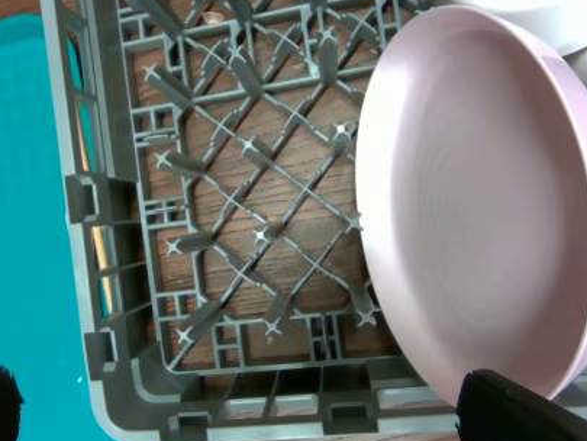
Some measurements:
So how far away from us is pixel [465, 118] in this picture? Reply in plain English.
Roughly 23.4 cm.
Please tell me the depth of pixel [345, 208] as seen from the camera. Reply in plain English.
Somewhere near 35.2 cm.
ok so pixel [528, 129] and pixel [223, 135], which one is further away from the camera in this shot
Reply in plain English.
Pixel [223, 135] is further away.
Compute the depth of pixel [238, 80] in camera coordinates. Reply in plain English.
32.3 cm or so.
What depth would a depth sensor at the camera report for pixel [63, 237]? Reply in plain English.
Its depth is about 36.8 cm.
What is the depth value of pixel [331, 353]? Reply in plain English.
The camera is 34.9 cm from pixel [331, 353].
